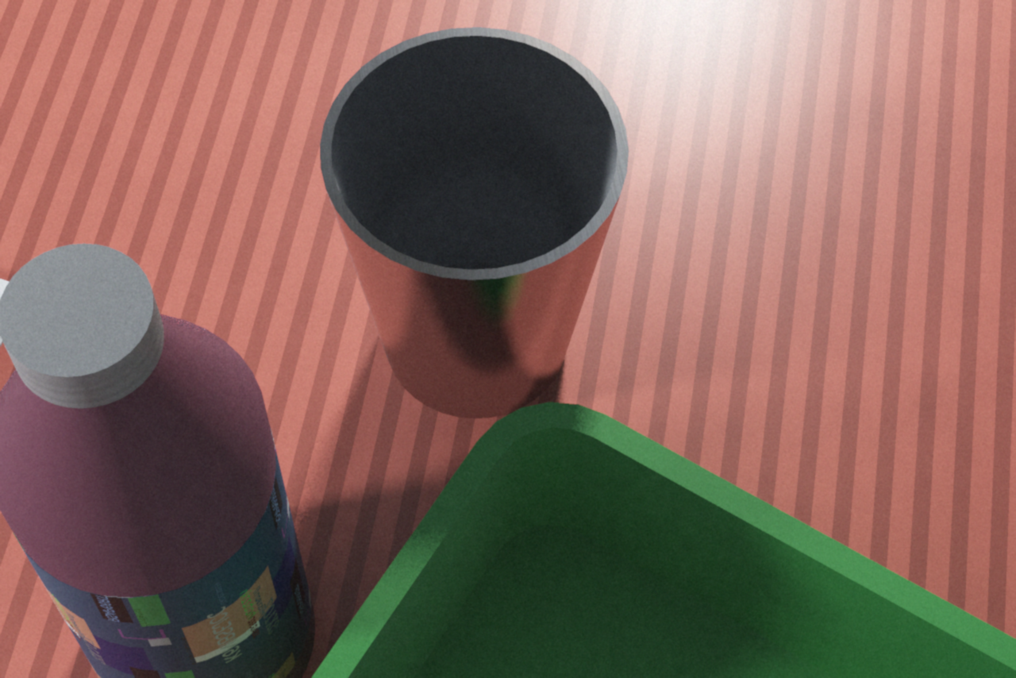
- From the camera's point of view, which is nearer: the cup at (473, 196) or the bottle at (145, 479)?
- the bottle
- How far would I have to move to get from the spot at (494, 540) to the bottle at (145, 479) in a straight line?
- about 6.0 inches
- What's the range from the camera to the spot at (407, 163)?
- about 19.9 inches
- The spot at (84, 444) — depth?
- about 13.9 inches
- Who's farther from the camera here, the spot at (204, 13) or the spot at (494, 540)?
- the spot at (204, 13)
- Quick one: depth of the spot at (366, 66)?
- about 18.5 inches
- Please tell me the depth of the spot at (432, 137) as seen from the camera.
- about 19.9 inches
